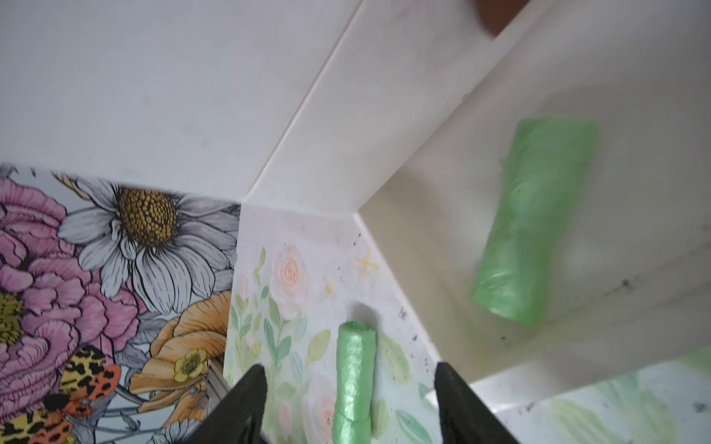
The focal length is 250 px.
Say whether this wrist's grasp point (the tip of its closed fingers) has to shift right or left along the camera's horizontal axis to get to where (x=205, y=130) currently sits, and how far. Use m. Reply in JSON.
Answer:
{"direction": "left", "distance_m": 0.049}

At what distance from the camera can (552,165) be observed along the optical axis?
0.127 metres

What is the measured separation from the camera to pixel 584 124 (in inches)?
4.86

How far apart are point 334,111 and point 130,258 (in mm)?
486

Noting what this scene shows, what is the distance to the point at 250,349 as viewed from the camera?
1.365ft

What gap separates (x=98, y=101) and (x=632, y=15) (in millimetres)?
246

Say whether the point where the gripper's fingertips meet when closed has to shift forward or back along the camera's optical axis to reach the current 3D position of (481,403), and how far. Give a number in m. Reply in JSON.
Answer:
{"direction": "back", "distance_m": 0.023}

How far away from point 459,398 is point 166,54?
0.120 m

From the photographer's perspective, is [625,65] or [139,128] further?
[625,65]

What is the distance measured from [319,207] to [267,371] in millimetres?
331

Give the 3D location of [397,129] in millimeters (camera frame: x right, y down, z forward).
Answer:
(24, -47, 122)

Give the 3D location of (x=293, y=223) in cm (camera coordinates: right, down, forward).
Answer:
(-8.0, -1.0, 35.8)

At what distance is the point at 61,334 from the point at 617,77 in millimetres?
654

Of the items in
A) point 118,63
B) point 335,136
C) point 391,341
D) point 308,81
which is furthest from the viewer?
point 391,341

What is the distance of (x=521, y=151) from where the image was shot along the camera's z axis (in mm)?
134

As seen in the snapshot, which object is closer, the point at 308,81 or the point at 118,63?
the point at 118,63

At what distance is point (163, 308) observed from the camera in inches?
17.79

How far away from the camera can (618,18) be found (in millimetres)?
140

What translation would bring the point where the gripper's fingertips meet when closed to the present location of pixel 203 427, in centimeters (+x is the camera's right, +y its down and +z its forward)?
(-3.9, -0.3, -3.0)

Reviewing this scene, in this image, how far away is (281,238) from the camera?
0.376 metres

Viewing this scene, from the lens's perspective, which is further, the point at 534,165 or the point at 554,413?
the point at 554,413

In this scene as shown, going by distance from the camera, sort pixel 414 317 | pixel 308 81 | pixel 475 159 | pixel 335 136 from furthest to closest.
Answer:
pixel 475 159
pixel 414 317
pixel 335 136
pixel 308 81

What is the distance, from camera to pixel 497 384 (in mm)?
111

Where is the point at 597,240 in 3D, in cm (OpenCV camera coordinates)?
(14.6, 0.5, 14.6)

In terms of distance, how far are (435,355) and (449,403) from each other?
52 mm

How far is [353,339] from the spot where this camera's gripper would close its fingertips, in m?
0.144

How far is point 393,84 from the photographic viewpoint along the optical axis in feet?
0.330
